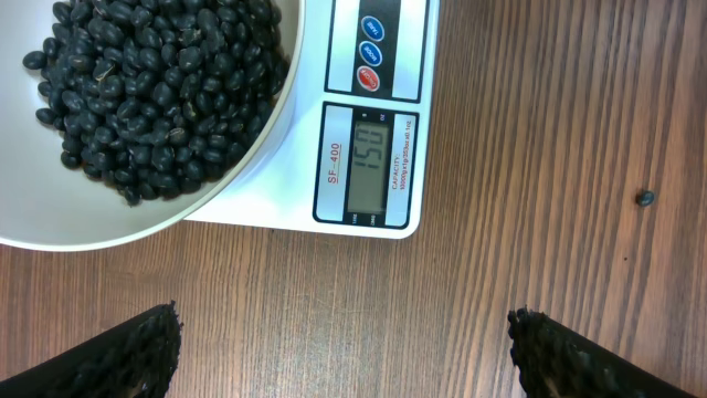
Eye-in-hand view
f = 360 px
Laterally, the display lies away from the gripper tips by 0.8 cm to the right.
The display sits 20.3 cm from the camera.
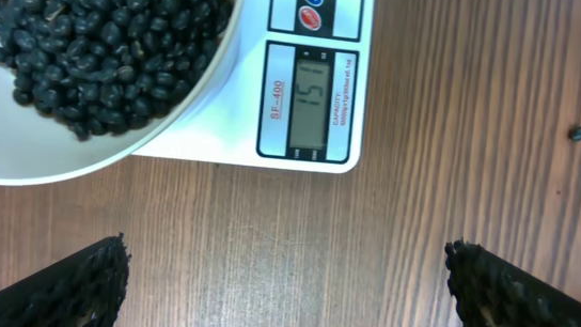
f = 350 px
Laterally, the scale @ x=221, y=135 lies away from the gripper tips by 4.3 cm to the left.
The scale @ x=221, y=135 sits 20.1 cm from the camera.
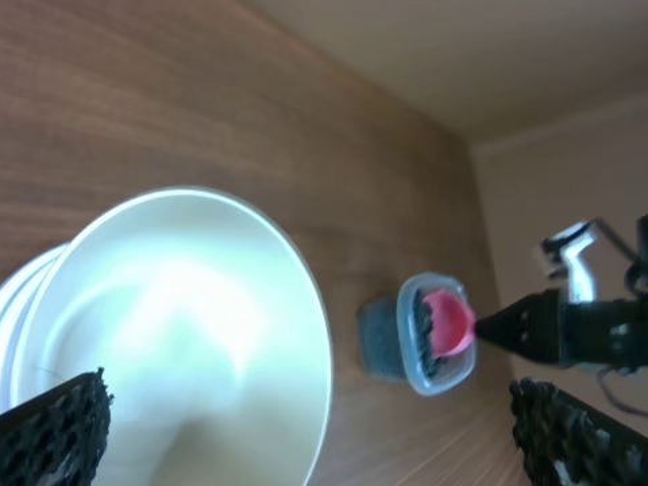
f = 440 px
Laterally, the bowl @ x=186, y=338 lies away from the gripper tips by 8.1 cm to the left.
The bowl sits 26.2 cm from the camera.
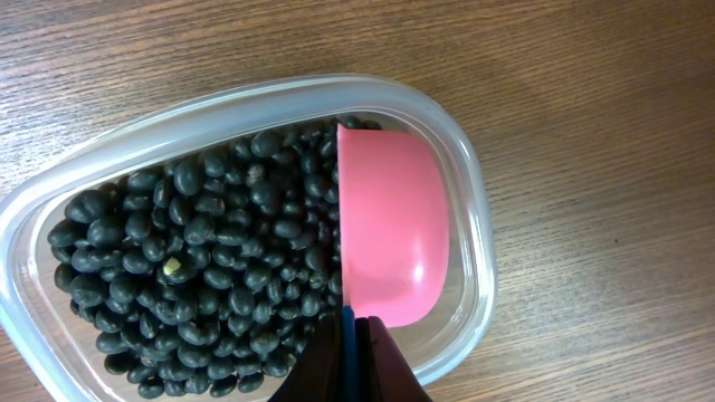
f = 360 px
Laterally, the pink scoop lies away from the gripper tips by 1.2 cm to the right.
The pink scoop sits 11.4 cm from the camera.
